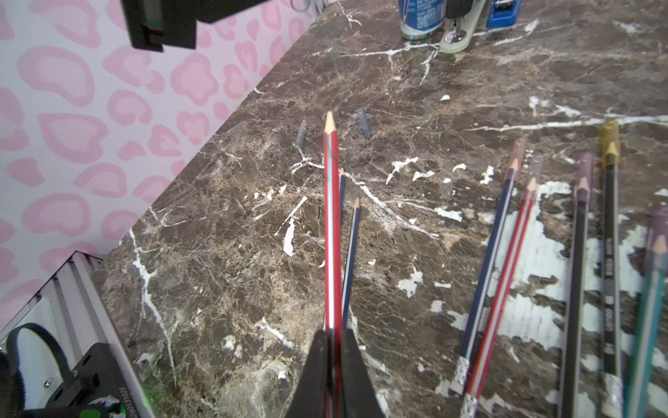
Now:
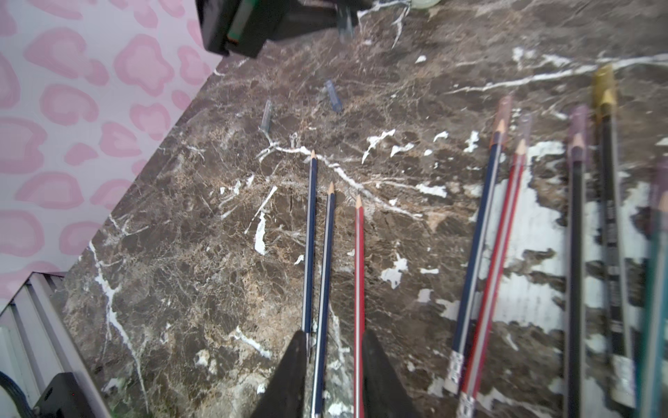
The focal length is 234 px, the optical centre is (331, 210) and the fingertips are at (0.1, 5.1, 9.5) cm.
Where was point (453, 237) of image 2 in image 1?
[466, 257]
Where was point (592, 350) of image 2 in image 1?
[586, 368]
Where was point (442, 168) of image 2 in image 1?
[459, 196]
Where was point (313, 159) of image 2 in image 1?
[341, 175]
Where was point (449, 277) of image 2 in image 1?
[460, 292]
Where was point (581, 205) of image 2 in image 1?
[583, 240]
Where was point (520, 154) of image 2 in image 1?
[530, 190]
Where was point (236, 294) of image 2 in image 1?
[264, 288]
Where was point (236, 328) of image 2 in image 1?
[262, 319]
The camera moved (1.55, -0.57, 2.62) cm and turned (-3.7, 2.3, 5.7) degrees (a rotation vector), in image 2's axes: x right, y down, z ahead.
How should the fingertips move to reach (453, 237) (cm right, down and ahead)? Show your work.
Match in image 1: (466, 257)
Lens distortion: small
Without the rotation = (466, 257) rotated by (3.7, -2.3, -5.7) degrees = (456, 228)
Shift in y = 228 − 237 = -9 px, too small to triangulate
Depth by eye ≈ 16.7 cm
Right of the camera = (x − centre x) × depth / focal length = (453 − 331) × 16.7 / 234 = 8.7 cm
Down from the camera = (y − centre y) × depth / focal length = (237 − 210) × 16.7 / 234 = 1.9 cm
From the fingertips = (right, down, depth) − fingertips = (8.7, 1.9, 16.7) − (0.1, 5.1, 9.5) = (8.6, -3.2, 7.2) cm
Between the fingers? no
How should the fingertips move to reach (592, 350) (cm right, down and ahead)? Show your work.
Match in image 1: (586, 368)
Lens distortion: small, but non-square pixels can throw off triangulation
Depth by eye ≈ 12.1 cm
Right of the camera ≈ 13.6 cm
Down from the camera ≈ 6.8 cm
From the fingertips = (right, down, depth) − fingertips = (13.6, 6.8, 12.1) − (0.1, 5.1, 9.5) = (13.5, 1.7, 2.6) cm
Between the fingers? no
